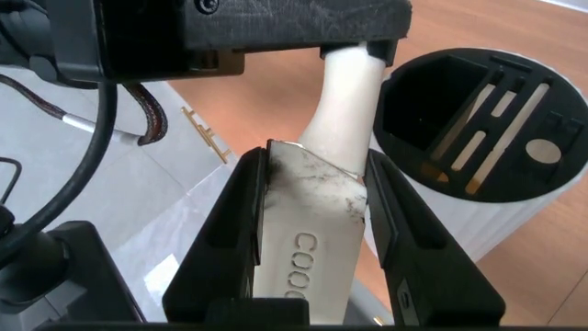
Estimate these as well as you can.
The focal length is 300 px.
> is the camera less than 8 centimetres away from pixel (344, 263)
No.
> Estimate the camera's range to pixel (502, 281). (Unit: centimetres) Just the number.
32.2
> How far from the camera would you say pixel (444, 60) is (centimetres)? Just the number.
24.1
